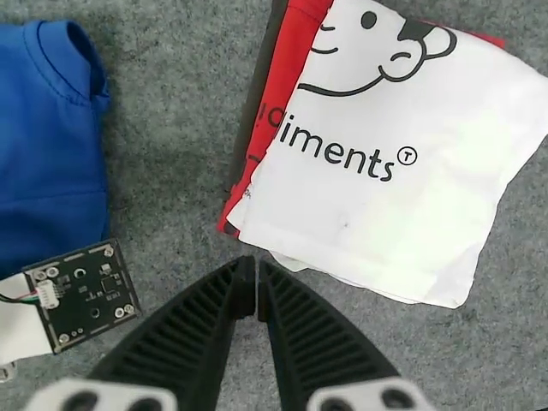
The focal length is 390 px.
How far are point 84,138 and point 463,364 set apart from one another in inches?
13.02

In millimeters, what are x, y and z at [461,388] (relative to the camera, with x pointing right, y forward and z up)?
(150, 323, -152)

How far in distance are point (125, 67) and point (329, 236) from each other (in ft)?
0.571

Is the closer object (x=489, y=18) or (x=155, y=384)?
(x=155, y=384)

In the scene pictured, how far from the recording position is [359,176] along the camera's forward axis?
0.236m

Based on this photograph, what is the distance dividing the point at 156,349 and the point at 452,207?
19.7 cm

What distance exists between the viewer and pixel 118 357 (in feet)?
0.279

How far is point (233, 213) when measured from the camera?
24.4 centimetres

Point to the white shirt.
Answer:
(402, 162)

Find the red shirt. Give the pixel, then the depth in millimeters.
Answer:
[288, 61], 244 millimeters

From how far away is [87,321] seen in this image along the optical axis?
0.165 meters

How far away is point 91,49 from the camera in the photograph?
0.237 meters

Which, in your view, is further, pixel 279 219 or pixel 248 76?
pixel 248 76

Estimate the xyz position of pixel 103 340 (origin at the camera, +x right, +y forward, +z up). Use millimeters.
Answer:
(-125, 271, -94)

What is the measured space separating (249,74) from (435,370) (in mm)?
275

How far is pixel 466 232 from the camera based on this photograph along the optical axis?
232 mm

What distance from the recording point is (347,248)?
23.1 centimetres

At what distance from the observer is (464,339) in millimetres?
319

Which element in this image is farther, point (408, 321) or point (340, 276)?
point (408, 321)
